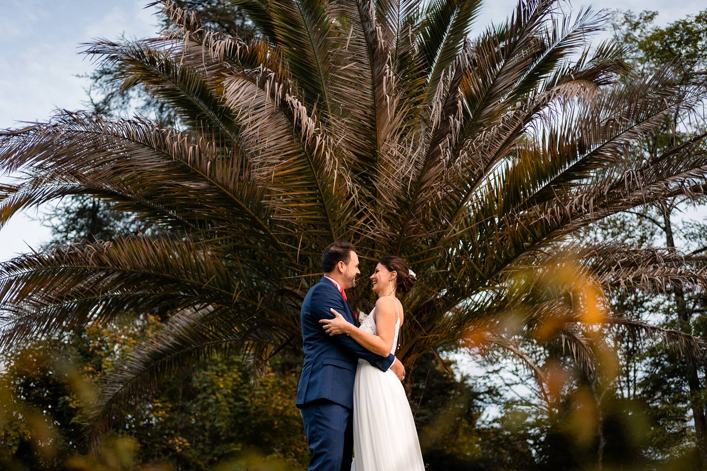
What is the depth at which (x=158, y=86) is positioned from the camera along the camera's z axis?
7.79 meters

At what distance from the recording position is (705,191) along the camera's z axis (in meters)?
6.59

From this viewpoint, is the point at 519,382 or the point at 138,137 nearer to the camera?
the point at 138,137

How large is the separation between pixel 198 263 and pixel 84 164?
58.2 inches

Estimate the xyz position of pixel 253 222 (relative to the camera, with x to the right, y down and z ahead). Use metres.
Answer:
(-0.97, -0.13, 6.51)

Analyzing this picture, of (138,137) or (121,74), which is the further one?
(121,74)

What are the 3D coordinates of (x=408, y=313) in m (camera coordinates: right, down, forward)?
(0.55, 0.78, 6.71)

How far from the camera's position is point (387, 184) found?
604cm

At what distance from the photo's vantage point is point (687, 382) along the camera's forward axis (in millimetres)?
13234

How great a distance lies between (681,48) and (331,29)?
9.74m

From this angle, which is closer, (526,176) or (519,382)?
(526,176)

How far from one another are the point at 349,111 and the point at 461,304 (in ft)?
7.72

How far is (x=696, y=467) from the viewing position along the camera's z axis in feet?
40.2

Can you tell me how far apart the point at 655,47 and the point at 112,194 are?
11709 millimetres

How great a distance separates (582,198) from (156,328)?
10.8m

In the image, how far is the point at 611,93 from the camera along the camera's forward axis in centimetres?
619

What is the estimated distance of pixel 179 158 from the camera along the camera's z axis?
6.06m

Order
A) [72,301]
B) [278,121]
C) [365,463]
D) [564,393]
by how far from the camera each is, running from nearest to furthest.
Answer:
1. [365,463]
2. [278,121]
3. [72,301]
4. [564,393]

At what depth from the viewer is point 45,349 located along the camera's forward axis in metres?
13.6

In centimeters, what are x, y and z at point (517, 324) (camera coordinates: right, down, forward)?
(178, 97, 728)

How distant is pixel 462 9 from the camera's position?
7914mm

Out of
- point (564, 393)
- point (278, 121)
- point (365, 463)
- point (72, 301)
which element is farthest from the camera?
point (564, 393)

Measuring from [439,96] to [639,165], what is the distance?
2.01 m
